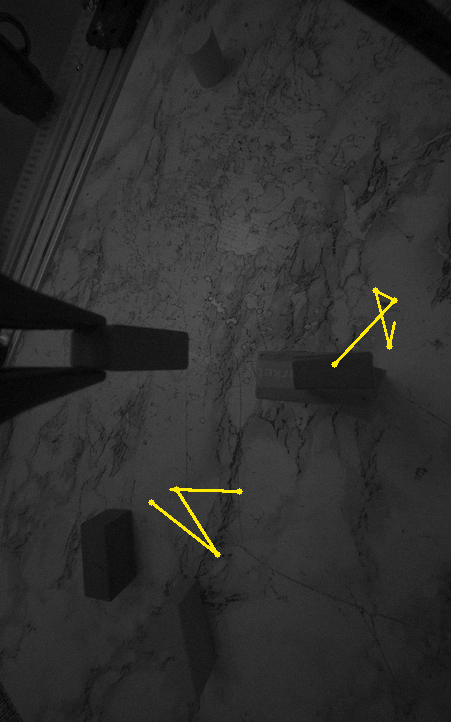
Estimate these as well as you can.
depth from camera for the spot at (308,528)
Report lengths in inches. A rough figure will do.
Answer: 7
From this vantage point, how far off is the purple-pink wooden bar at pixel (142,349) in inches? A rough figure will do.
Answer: 3
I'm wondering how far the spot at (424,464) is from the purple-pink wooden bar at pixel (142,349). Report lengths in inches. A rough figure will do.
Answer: 7
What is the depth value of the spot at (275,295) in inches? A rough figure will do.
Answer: 8
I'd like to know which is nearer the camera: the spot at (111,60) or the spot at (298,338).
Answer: spot at (298,338)
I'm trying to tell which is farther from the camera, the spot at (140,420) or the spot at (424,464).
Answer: spot at (140,420)
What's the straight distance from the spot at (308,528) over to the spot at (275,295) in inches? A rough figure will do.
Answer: 7
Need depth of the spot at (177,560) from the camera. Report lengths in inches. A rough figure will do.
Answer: 9
